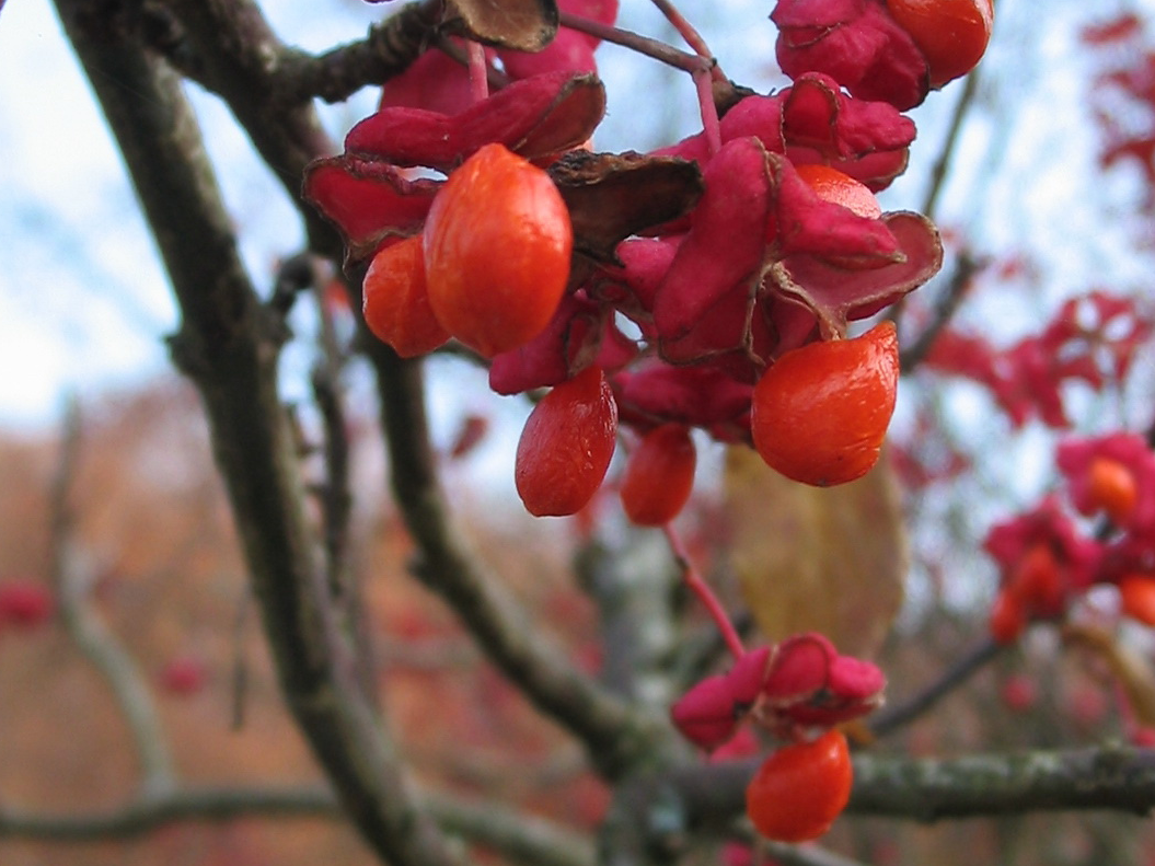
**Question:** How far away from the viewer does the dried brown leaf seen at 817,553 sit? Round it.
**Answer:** 5 inches.

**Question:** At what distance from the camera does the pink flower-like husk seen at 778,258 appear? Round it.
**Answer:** 3 inches.

